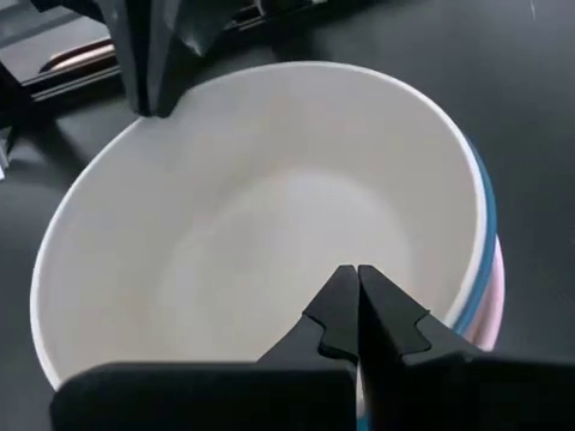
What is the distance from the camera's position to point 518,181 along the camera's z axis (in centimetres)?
26.7

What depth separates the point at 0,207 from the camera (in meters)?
0.425

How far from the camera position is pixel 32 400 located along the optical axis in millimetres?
263

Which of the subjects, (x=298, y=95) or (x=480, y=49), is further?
(x=480, y=49)

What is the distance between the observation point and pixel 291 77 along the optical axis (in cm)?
19.5

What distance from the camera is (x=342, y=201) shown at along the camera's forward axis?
0.676 feet

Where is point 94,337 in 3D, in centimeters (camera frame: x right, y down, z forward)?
(-7.7, 4.8, 15.8)

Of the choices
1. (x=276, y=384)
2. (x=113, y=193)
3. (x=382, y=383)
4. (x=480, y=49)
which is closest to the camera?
(x=276, y=384)

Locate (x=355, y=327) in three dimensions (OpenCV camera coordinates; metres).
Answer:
(0.012, 0.020, 0.069)

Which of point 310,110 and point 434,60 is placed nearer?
point 310,110

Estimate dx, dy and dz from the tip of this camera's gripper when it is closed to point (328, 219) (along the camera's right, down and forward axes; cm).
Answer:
(0.5, -1.7, 9.8)

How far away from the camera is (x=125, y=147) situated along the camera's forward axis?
19.0cm

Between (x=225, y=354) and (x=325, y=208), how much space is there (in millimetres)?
89

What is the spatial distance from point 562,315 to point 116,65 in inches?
22.67

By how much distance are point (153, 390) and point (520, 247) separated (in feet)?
0.832

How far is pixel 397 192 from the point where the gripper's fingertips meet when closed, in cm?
9.0

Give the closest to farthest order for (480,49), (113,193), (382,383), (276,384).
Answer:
(276,384)
(382,383)
(113,193)
(480,49)

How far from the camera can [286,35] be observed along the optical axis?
51.9 centimetres

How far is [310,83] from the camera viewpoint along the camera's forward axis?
19.4cm

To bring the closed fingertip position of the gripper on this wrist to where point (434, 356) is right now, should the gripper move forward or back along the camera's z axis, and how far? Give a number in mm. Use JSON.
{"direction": "back", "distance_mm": 51}

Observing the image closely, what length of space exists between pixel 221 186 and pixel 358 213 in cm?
7.8

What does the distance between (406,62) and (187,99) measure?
0.982ft

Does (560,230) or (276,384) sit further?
(560,230)

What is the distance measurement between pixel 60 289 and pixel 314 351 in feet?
0.445

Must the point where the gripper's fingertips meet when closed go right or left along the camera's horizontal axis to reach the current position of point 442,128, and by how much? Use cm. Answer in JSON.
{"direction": "right", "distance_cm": 4.5}

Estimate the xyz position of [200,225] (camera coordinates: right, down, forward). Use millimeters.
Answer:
(-48, 6, 217)

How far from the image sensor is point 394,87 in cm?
16.9
